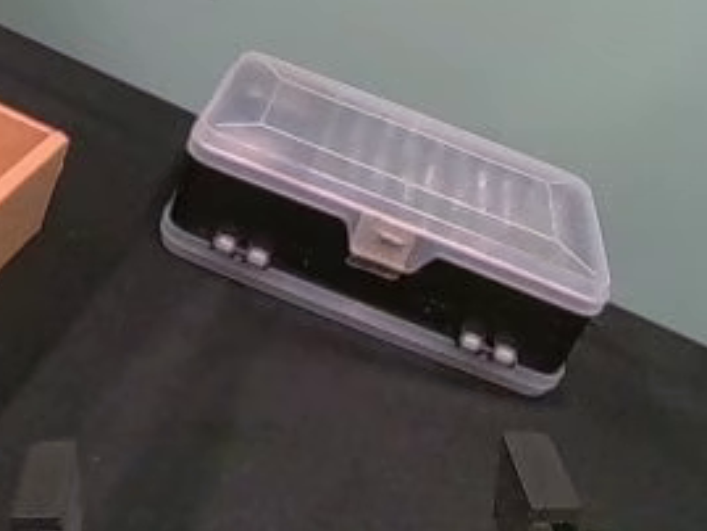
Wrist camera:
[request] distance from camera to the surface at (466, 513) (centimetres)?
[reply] approximately 33.5 cm
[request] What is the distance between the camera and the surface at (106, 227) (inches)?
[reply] approximately 14.7 in
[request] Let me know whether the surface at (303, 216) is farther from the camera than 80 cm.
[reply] no
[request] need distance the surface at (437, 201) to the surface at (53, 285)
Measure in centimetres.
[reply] approximately 14.0 cm
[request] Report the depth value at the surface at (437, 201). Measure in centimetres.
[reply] approximately 38.2 cm
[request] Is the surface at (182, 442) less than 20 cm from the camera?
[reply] no
